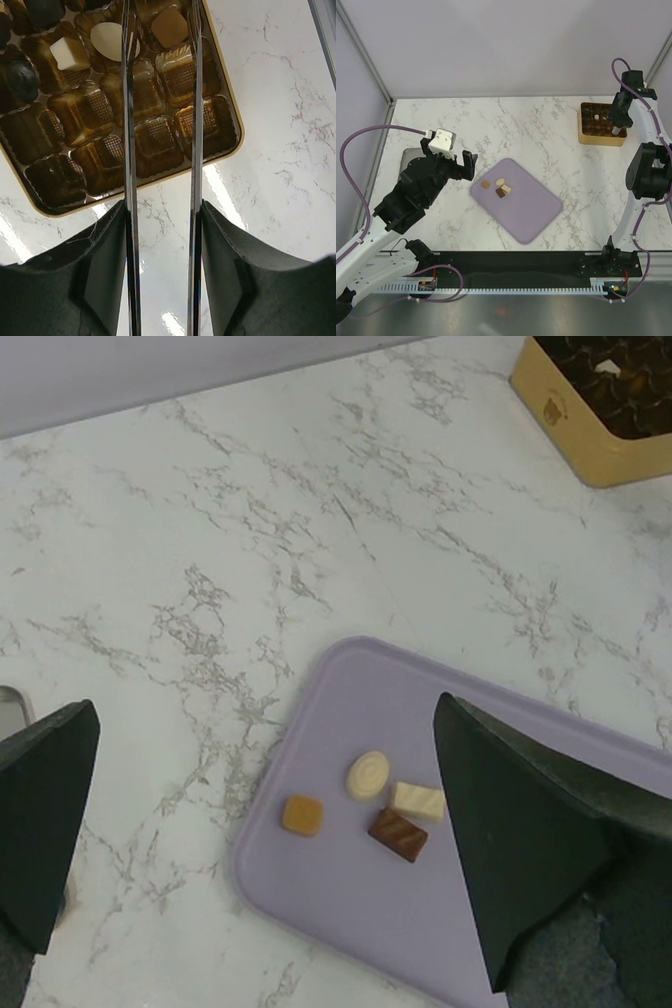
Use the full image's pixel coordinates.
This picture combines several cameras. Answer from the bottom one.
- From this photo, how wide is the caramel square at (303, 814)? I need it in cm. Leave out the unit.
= 2.7
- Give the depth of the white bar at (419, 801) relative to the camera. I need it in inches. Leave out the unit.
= 16.2
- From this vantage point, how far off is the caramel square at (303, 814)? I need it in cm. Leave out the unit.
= 41.0
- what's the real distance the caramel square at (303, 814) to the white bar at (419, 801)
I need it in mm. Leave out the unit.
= 79
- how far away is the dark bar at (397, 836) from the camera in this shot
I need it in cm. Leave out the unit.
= 39.9
